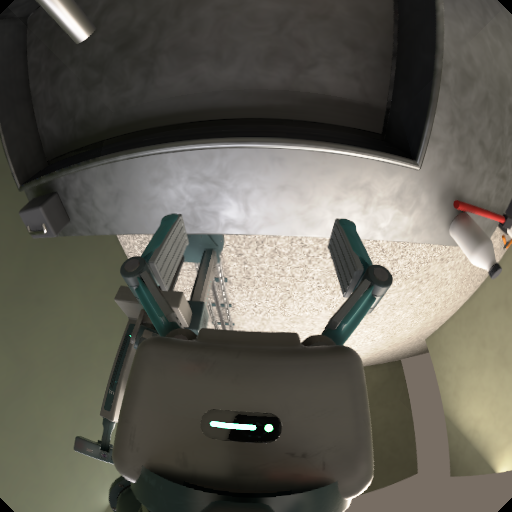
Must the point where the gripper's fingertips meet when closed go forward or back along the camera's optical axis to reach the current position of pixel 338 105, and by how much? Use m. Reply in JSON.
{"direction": "forward", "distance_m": 0.163}

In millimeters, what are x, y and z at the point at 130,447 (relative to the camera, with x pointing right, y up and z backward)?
(-31, -48, -31)

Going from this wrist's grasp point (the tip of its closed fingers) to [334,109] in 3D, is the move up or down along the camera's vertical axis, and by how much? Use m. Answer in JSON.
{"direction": "up", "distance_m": 0.250}

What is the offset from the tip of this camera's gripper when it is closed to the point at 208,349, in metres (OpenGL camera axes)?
(-0.014, -0.043, 0.081)

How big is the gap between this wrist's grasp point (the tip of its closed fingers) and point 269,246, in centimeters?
155.8

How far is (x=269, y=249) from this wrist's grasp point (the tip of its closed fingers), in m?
1.580

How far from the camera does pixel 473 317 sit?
6.881 ft

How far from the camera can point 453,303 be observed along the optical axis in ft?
7.709

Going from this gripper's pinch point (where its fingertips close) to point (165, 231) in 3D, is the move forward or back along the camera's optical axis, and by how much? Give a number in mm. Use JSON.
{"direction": "back", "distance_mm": 22}

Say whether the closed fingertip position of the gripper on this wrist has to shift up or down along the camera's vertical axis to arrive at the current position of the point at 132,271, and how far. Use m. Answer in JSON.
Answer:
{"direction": "down", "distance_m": 0.025}

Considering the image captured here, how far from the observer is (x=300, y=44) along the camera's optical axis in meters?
0.224

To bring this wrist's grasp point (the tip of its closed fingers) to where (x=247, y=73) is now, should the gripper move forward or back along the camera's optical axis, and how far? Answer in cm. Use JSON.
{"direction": "forward", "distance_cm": 13.4}

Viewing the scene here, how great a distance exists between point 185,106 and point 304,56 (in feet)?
0.761

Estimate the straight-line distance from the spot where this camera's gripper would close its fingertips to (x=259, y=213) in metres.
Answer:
0.367

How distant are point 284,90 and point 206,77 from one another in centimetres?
14.0

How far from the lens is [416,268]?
5.930 ft

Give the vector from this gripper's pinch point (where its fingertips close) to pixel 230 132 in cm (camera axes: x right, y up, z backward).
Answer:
(-4.0, 17.2, -15.1)

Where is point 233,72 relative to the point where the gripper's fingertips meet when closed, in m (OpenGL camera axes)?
(-0.040, 0.298, -0.132)

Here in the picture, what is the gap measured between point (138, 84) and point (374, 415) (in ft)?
18.638

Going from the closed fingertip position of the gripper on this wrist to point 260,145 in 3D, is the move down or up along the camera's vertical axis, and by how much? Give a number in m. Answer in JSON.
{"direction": "up", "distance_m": 0.134}
